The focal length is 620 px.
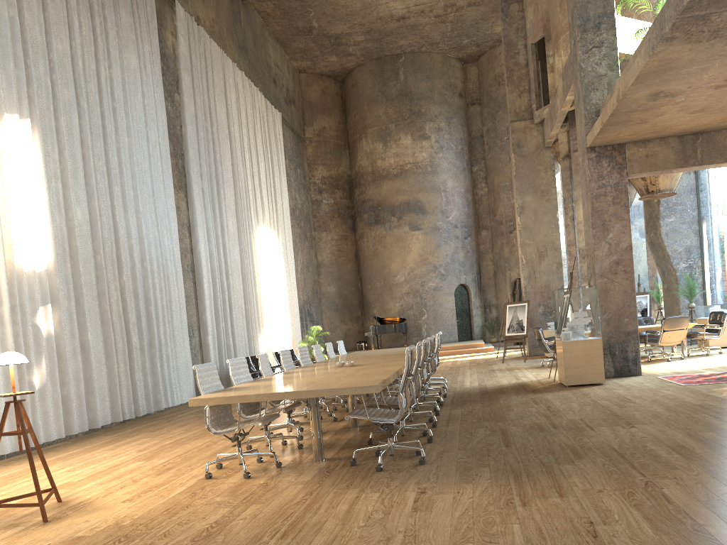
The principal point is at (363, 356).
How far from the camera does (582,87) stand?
1029cm

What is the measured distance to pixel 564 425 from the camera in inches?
259

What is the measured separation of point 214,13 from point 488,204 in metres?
13.3

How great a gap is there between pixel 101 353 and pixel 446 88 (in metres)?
19.4

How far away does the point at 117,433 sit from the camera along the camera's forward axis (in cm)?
919

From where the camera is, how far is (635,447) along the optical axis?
17.3 feet

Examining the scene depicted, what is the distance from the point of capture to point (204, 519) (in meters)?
4.30

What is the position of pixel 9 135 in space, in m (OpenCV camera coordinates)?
(-4.63, -2.89, 8.16)

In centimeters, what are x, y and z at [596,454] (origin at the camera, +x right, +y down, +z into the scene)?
(192, 80, 514)

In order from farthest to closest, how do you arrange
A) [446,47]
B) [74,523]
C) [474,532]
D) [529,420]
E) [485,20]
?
[446,47] > [485,20] > [529,420] > [74,523] > [474,532]

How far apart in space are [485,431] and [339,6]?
18.1 m

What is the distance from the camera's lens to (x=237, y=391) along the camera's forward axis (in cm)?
550

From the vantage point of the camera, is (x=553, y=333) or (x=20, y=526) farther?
(x=553, y=333)

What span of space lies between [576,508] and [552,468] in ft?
3.36

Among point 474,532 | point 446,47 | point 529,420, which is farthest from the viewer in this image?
point 446,47

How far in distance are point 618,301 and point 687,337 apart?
382cm

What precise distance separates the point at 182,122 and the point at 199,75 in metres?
1.72

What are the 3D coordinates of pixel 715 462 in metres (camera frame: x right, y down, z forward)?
(2.57, 0.77, 4.56)

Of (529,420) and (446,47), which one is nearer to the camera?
(529,420)

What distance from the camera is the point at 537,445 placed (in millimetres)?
5708

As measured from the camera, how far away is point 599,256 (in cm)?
1041

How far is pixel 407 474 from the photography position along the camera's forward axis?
5059 mm

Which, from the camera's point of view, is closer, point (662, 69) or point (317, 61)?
point (662, 69)
